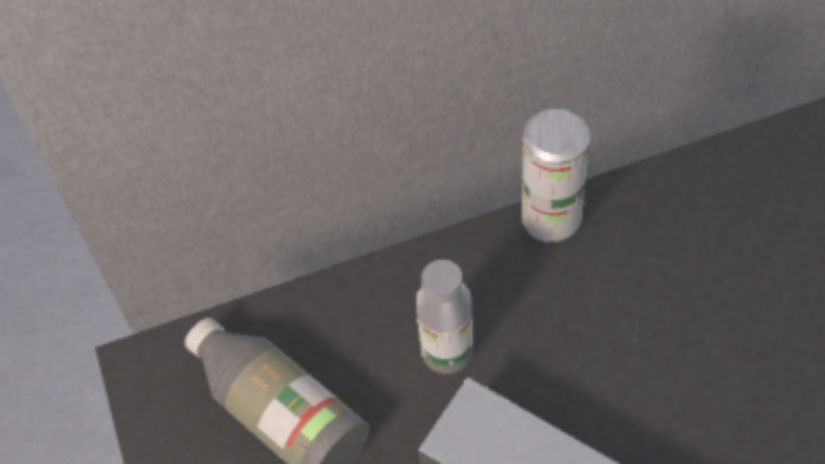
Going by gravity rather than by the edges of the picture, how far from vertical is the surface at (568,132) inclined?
~90 degrees

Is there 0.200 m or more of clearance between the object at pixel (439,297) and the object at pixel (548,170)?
no

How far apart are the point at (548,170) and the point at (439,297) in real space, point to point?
~0.144 m

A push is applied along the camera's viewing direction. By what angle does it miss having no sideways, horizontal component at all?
~31 degrees

